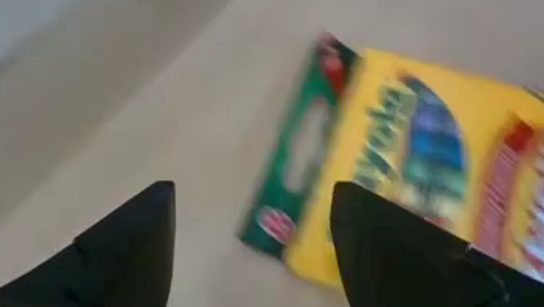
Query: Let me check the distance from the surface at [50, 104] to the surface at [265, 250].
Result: about 92 mm
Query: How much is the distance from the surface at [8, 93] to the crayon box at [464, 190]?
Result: about 154 mm
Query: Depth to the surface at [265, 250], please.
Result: about 148 mm
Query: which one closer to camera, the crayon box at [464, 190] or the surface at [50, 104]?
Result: the crayon box at [464, 190]
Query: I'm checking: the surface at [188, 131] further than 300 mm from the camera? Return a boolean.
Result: false
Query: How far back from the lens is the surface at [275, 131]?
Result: about 161 mm
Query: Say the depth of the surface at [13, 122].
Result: about 167 mm
